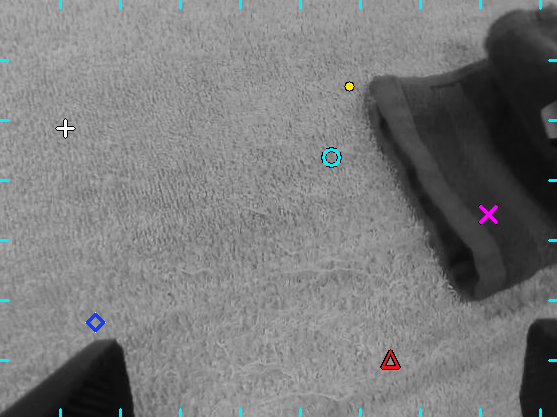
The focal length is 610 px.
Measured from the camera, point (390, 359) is 0.273 meters away.
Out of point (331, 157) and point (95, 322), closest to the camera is point (95, 322).
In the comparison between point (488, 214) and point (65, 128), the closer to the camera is point (65, 128).
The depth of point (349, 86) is 0.325 meters.
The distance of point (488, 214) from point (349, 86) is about 0.099 meters.
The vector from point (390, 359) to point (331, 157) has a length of 0.102 meters.
